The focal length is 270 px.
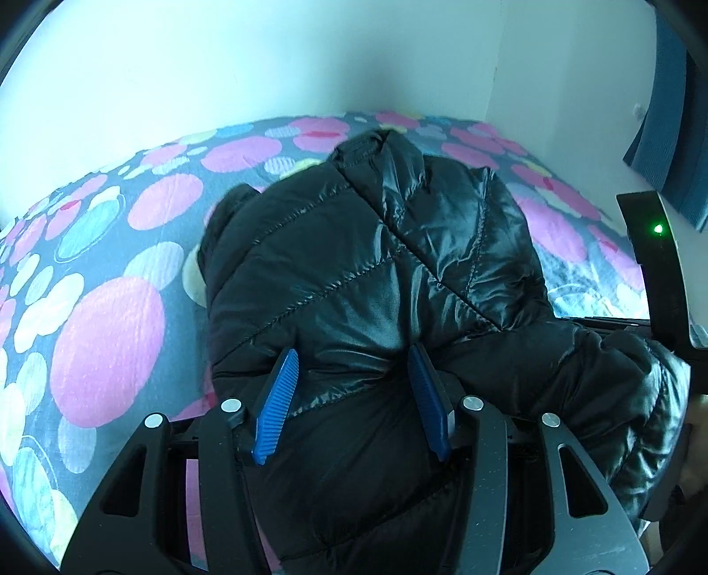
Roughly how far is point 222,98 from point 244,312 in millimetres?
671

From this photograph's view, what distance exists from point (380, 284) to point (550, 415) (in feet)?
0.295

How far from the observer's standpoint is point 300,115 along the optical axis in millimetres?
608

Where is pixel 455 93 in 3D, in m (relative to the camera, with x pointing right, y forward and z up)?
(0.332, 0.692, 0.636)

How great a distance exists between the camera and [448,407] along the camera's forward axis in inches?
2.87

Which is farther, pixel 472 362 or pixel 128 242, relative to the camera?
pixel 128 242

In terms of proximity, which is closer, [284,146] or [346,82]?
[284,146]

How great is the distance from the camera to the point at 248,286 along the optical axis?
0.129m

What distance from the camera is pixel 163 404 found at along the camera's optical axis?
153mm

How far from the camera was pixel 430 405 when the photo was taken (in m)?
0.081

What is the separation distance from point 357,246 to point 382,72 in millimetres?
746

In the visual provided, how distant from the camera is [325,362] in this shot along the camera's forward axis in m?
0.119

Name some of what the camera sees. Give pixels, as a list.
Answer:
- bedspread (106, 335)

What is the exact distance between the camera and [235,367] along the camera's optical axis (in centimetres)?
12.0

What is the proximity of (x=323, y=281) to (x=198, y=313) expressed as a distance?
0.503 ft

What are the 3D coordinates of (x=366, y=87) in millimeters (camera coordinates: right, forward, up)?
(31, 612, 552)

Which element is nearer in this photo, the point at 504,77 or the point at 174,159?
the point at 174,159

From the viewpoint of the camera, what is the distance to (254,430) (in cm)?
6.7
